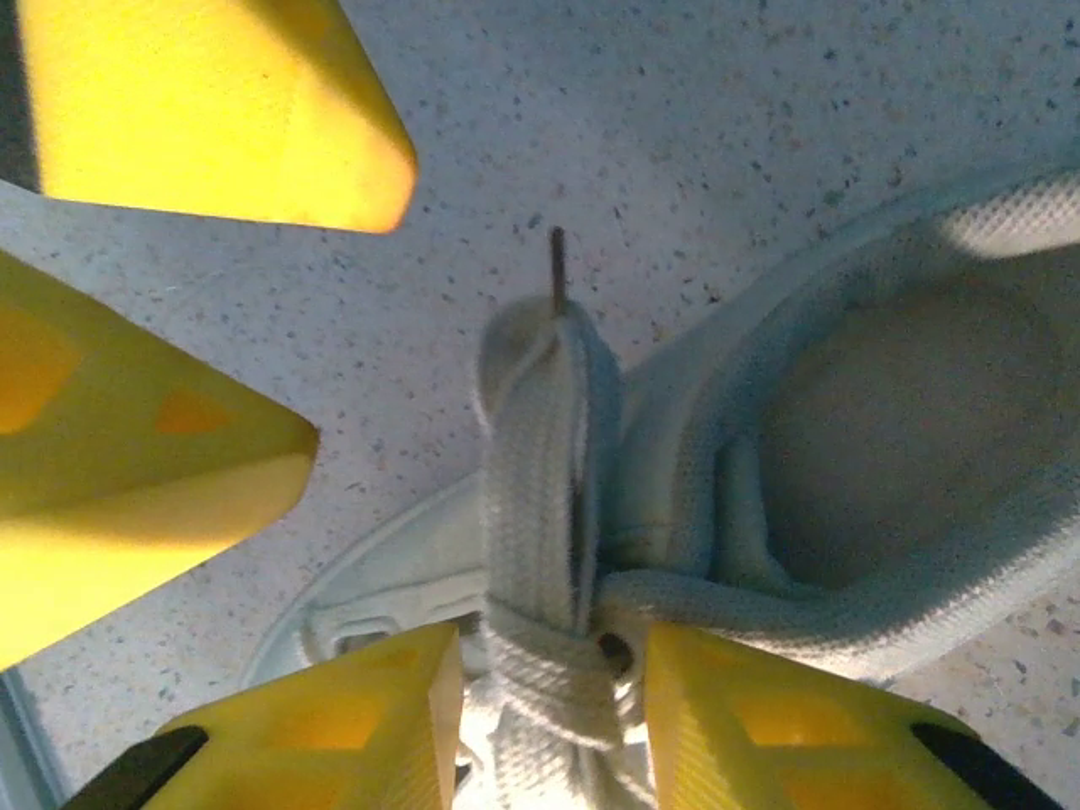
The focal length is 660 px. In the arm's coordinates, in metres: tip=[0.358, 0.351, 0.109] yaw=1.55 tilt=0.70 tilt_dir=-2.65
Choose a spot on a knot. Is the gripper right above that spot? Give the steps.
Knot: pixel (552, 675)
Where the gripper would land: (561, 651)
Offset right in the image ≈ -0.002 m
Offset up in the image ≈ -0.004 m
Image right, in the arm's axes = (cos(yaw), sin(yaw)) = (cos(1.55), sin(1.55)) = (0.021, 1.000)
Image up, in the arm's axes = (-sin(yaw), cos(yaw)) = (-1.000, 0.021)
Move = offset right × image right + offset up × image up = -0.002 × (0.021, 1.000) + (-0.004) × (-1.000, 0.021) = (0.004, -0.002) m
New position = tip + move = (0.358, 0.351) + (0.004, -0.002) = (0.362, 0.349) m
Distance to move = √(0.004² + (-0.002)²) = 0.004 m
Lined up (within 0.02 m)? 0.004 < 0.02, so yes
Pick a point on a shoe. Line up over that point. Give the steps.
Shoe: pixel (831, 481)
Where the gripper would land: (561, 651)
Offset right in the image ≈ 0.038 m
Offset up in the image ≈ 0.026 m
Image right, in the arm's axes = (cos(yaw), sin(yaw)) = (cos(1.55), sin(1.55)) = (0.021, 1.000)
Image up, in the arm's axes = (-sin(yaw), cos(yaw)) = (-1.000, 0.021)
Move = offset right × image right + offset up × image up = 0.038 × (0.021, 1.000) + 0.026 × (-1.000, 0.021) = (-0.025, 0.039) m
New position = tip + move = (0.358, 0.351) + (-0.025, 0.039) = (0.333, 0.390) m
Distance to move = √((-0.025)² + 0.039²) = 0.046 m
Already lined up (within 0.02 m)? 0.046 ≥ 0.02, so no
